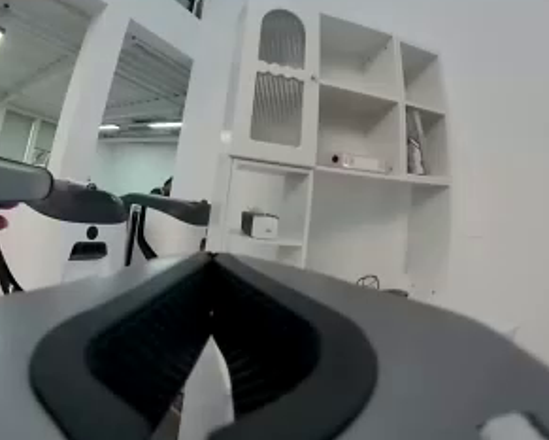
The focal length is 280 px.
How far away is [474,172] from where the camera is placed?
122.6 cm

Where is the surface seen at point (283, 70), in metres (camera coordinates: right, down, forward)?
(0.048, -0.505, 0.899)

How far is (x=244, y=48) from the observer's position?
0.84 meters

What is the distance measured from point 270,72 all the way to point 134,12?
1.62 meters

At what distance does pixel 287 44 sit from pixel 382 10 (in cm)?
104.3

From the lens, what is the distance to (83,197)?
0.94 metres

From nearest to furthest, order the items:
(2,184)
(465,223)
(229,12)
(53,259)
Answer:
1. (2,184)
2. (53,259)
3. (465,223)
4. (229,12)

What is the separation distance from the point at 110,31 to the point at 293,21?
4.850 feet

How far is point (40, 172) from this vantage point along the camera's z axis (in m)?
0.13

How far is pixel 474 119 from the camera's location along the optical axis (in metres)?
1.23

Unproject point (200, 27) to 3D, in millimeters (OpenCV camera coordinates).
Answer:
(-650, -1771, 2174)

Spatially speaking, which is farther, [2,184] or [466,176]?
[466,176]

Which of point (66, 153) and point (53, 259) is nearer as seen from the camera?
point (53, 259)

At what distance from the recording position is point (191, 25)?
2090 mm

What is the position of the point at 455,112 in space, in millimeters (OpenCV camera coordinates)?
(906, -453, 1260)

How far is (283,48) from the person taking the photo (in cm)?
89.6

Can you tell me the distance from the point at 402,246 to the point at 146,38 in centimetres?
237.1

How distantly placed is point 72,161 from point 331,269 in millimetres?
1666

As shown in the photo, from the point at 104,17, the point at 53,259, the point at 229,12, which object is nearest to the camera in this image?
the point at 53,259

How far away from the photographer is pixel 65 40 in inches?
82.28

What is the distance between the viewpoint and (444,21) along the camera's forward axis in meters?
1.27

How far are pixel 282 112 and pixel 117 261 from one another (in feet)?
2.99

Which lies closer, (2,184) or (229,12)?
(2,184)
